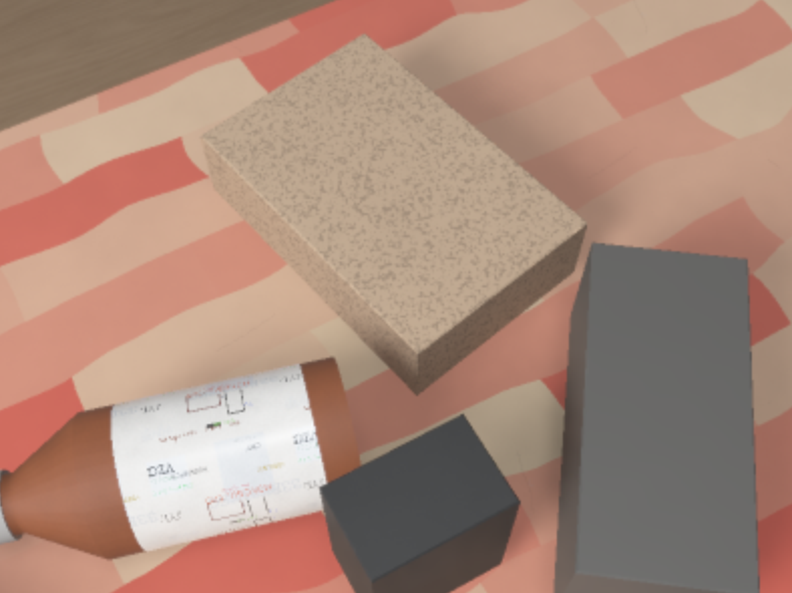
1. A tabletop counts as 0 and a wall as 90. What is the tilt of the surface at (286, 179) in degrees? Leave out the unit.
0
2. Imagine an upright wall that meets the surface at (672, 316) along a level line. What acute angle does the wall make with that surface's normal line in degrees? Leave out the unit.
0
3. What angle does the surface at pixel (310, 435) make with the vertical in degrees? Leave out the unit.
67
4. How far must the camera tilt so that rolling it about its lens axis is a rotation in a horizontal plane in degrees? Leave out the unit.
32
